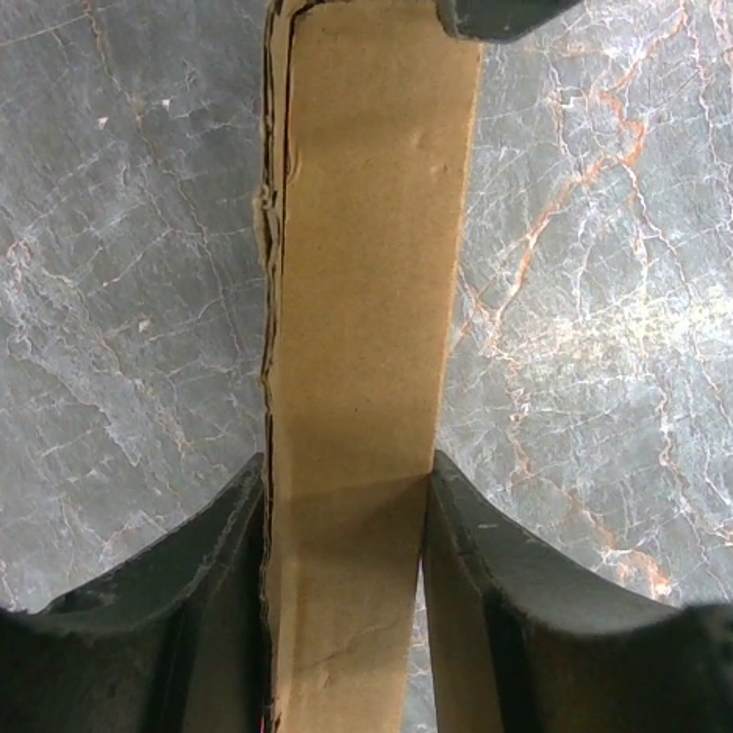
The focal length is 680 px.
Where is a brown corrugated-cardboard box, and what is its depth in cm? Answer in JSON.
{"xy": [368, 74], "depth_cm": 9.5}
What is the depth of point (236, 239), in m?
0.244
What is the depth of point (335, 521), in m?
0.123
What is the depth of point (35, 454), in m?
0.278
